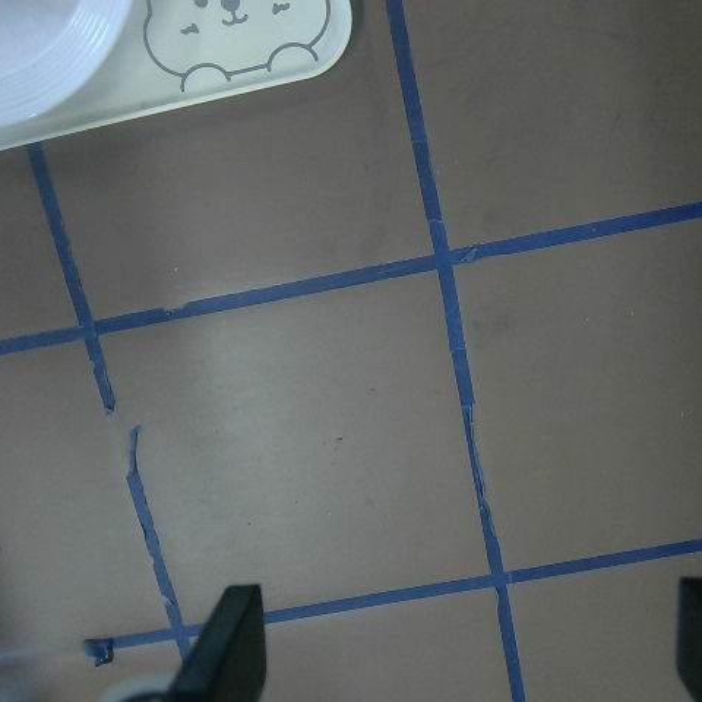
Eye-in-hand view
the round plate at x=18, y=57 range from camera (inches): 16.5
TCP lateral offset to the round plate at x=18, y=57 (inches; use signs: + is left): +10.2
